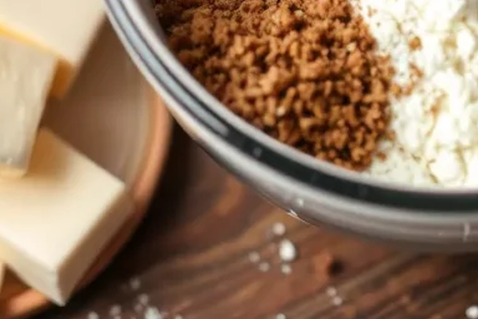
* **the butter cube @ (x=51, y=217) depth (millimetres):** 345
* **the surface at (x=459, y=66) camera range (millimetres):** 314
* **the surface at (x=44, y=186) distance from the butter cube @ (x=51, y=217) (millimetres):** 8
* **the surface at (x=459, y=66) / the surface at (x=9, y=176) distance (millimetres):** 97
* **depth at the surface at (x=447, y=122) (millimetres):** 310
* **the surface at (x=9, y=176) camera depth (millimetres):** 351
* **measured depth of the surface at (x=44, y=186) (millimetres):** 351
